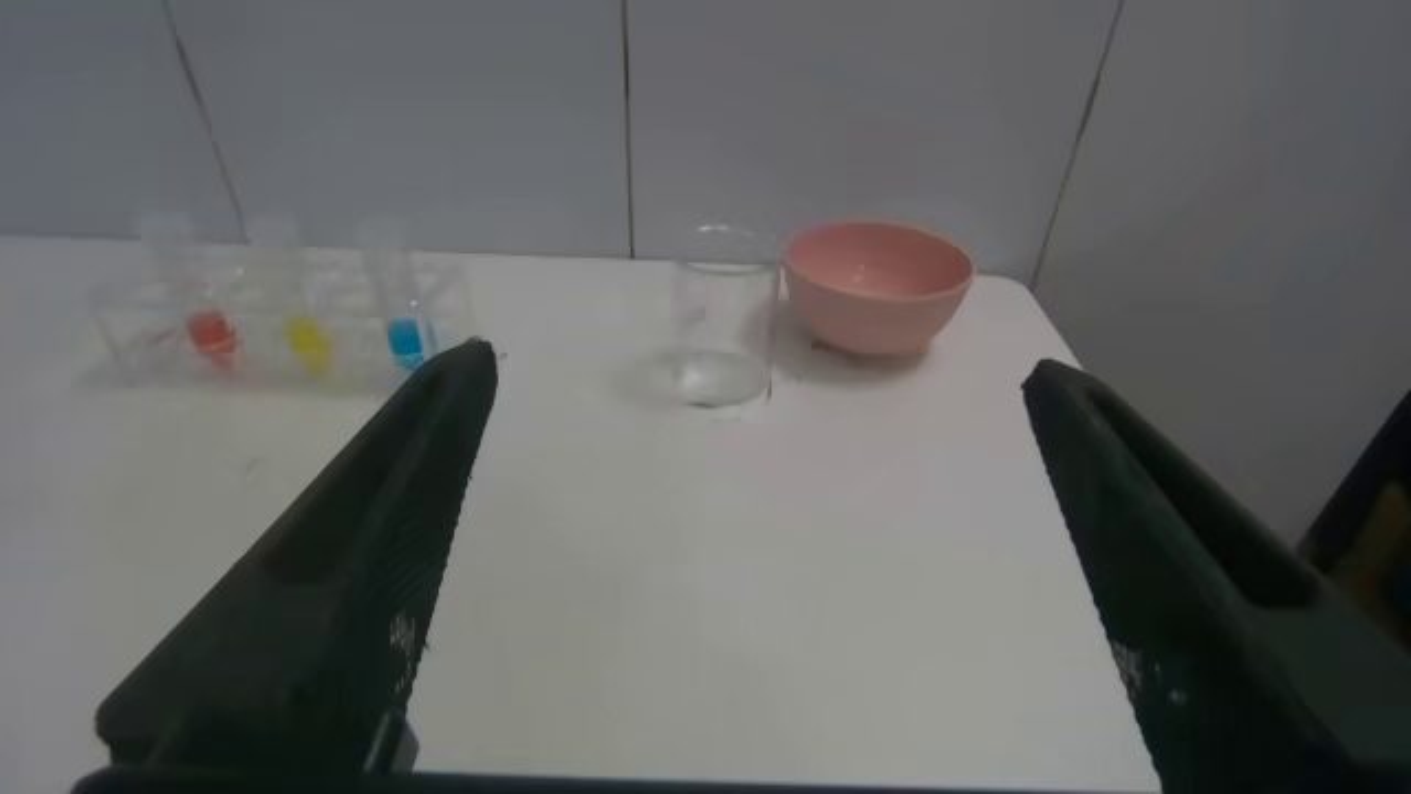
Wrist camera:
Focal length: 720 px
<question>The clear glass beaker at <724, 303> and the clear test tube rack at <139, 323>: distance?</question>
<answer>Approx. 49.6 cm</answer>
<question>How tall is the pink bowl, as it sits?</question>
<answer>Approx. 7.5 cm</answer>
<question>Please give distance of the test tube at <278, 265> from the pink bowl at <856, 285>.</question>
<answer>Approx. 55.6 cm</answer>
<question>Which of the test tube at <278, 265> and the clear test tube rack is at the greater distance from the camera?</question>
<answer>The test tube</answer>
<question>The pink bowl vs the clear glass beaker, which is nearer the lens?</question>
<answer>The clear glass beaker</answer>
